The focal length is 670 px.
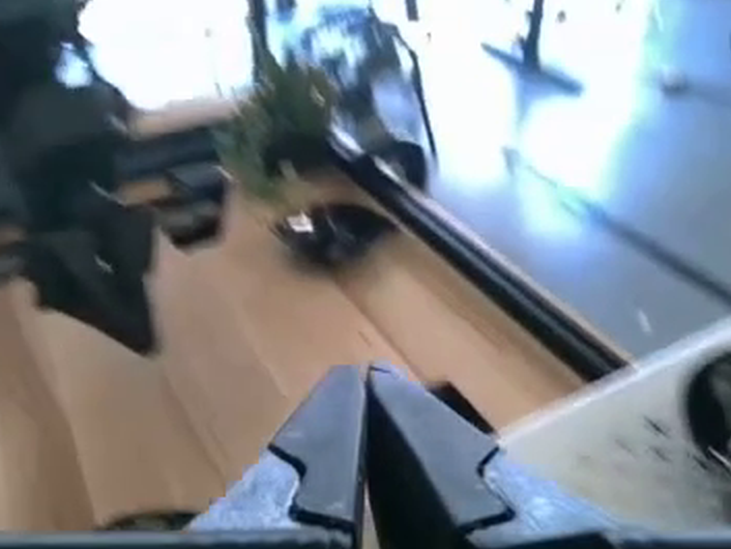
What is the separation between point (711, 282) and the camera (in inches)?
81.65

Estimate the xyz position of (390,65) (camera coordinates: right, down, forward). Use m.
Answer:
(0.087, -0.782, 2.522)

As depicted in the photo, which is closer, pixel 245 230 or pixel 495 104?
pixel 245 230

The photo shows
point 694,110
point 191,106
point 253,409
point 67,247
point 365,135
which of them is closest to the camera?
point 67,247

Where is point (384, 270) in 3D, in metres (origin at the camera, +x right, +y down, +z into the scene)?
(0.014, -0.003, 0.567)

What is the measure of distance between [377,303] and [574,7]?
3.865 meters

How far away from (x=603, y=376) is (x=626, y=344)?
149.4 cm

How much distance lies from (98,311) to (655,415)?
25.8cm

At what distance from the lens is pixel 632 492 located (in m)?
0.216

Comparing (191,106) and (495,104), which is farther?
(495,104)

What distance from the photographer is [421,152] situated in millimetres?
683

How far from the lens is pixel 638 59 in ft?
11.745

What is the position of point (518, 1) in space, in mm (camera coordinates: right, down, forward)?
(851, -1539, 3847)

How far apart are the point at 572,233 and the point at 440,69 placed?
1.530 metres

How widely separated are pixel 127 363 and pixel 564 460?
0.340 m

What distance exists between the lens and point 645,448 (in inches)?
9.05

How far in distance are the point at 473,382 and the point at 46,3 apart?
35.1cm

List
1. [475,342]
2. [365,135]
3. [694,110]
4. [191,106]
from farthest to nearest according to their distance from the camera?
1. [694,110]
2. [191,106]
3. [365,135]
4. [475,342]

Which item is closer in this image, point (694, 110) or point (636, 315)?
point (636, 315)

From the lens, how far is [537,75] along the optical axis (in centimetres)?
338.9

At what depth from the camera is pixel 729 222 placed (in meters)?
2.338

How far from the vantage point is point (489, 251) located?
0.564 meters

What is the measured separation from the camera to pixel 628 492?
0.708 feet
